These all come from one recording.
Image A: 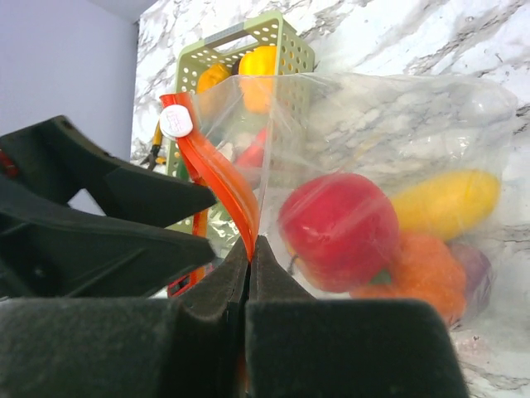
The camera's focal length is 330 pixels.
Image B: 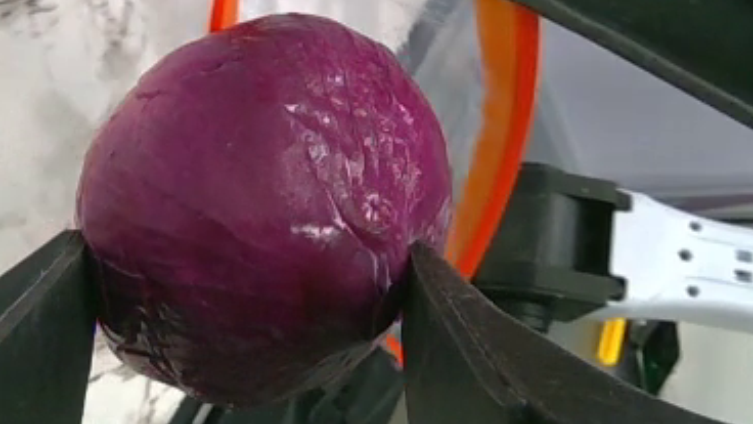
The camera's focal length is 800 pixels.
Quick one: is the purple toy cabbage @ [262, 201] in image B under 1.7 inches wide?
No
